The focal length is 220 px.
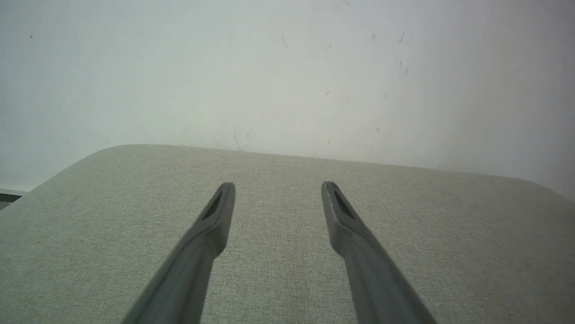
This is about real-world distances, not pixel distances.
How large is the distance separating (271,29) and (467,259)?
0.558 m

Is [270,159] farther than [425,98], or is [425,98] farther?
[425,98]

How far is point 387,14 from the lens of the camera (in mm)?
466

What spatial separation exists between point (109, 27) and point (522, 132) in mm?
1120

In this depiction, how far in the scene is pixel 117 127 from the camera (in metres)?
0.651

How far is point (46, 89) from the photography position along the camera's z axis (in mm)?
598

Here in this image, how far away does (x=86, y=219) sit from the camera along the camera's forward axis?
0.912ft

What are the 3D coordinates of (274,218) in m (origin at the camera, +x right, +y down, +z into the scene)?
(-0.017, 0.063, 0.295)

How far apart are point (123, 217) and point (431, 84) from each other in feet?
2.256

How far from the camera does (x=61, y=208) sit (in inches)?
11.71

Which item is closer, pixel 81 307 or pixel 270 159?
pixel 81 307

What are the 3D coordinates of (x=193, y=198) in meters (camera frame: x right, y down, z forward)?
(-0.137, 0.039, 0.322)

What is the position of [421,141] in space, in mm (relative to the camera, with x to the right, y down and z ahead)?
(382, -85, 617)

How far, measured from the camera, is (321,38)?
49.9 cm

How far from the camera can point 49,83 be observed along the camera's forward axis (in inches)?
23.16

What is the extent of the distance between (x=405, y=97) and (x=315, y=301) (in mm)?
545

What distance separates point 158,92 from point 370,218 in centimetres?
61.5

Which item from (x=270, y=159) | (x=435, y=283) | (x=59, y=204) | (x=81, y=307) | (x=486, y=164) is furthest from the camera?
(x=486, y=164)

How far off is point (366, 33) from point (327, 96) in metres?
0.162

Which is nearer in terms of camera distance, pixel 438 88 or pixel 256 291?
pixel 256 291

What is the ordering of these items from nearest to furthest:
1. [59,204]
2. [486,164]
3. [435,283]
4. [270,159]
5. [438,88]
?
[435,283] → [59,204] → [270,159] → [438,88] → [486,164]

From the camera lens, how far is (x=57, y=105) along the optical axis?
2.047ft

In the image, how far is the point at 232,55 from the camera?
529 millimetres
